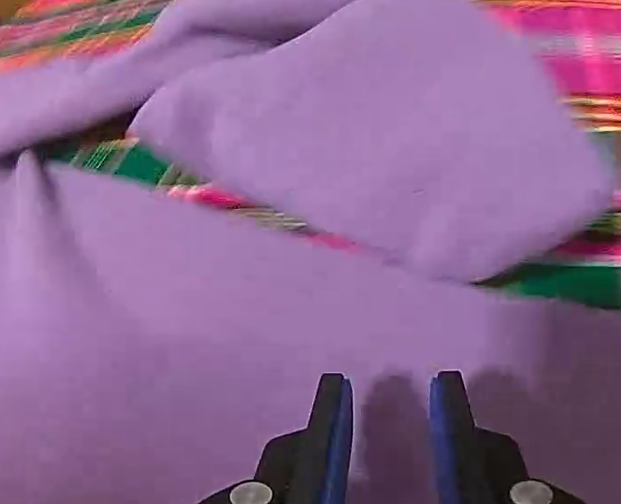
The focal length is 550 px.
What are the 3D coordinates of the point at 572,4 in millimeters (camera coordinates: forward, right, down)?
(296, 162, -160)

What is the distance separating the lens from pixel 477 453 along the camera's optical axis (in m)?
0.086

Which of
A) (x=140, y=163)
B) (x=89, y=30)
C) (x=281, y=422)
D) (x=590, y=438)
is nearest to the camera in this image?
(x=590, y=438)

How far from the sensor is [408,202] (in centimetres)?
15.6

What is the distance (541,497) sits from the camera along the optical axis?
0.236 feet

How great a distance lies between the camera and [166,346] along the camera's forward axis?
176 mm

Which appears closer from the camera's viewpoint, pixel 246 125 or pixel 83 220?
pixel 246 125

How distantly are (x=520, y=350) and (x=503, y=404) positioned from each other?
17 millimetres

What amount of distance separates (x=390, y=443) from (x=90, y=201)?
0.175m

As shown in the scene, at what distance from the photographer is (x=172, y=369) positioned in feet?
0.557

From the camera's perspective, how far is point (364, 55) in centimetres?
17.7

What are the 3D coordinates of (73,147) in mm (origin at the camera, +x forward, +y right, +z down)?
(305, -144, -61)

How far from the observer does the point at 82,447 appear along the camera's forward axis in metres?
0.160

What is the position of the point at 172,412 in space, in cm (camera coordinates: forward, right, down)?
(16.0, -4.3, 4.8)

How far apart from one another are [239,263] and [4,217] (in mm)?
153

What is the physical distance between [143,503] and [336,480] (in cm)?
8.4

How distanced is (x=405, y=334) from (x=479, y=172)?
0.051m

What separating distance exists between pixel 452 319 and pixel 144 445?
10.0 cm

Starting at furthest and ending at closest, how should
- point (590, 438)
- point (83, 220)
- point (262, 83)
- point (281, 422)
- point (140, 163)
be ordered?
1. point (140, 163)
2. point (83, 220)
3. point (262, 83)
4. point (281, 422)
5. point (590, 438)

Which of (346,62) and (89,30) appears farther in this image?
(89,30)

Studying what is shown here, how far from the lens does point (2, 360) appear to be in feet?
0.633

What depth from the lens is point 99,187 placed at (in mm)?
243

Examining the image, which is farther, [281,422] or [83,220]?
[83,220]
